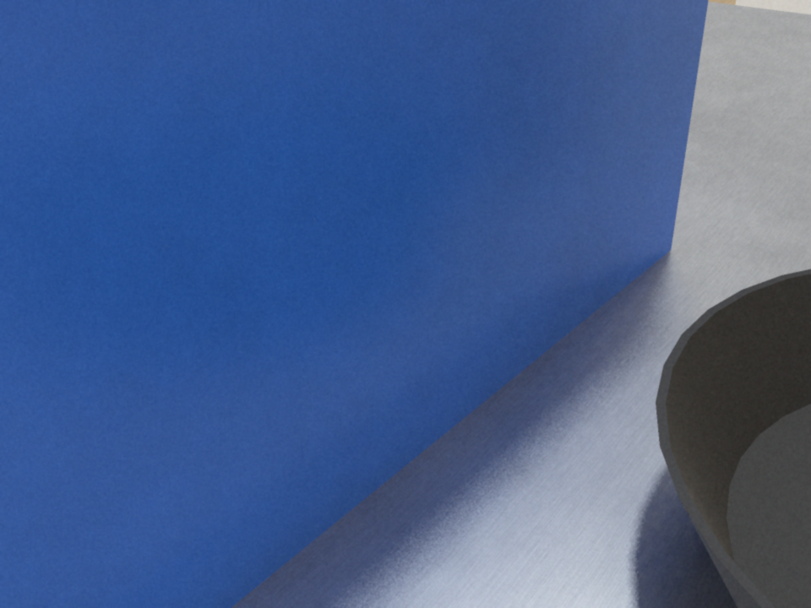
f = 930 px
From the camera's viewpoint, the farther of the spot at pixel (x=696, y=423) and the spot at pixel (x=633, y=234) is the spot at pixel (x=633, y=234).
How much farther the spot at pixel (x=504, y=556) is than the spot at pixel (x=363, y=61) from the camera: 1.8 inches.
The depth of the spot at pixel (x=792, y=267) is 17.6 inches.
